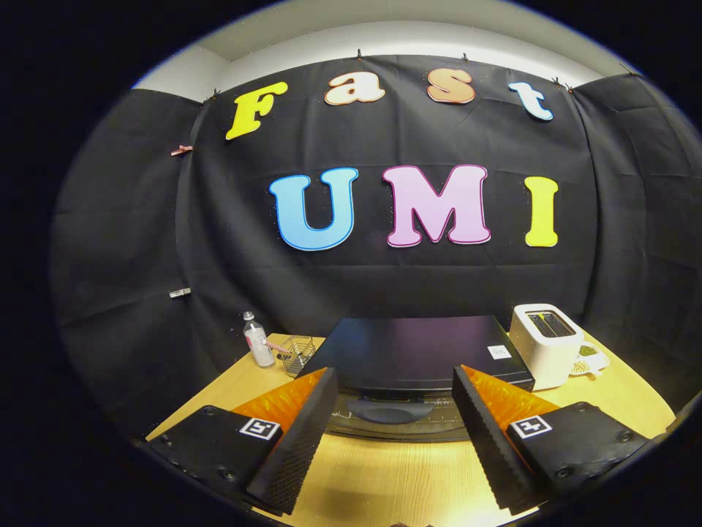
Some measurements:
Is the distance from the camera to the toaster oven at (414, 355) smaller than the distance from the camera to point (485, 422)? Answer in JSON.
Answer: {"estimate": false}
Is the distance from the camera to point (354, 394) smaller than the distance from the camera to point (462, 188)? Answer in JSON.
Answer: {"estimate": true}
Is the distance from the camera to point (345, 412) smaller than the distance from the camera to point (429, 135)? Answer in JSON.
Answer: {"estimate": true}
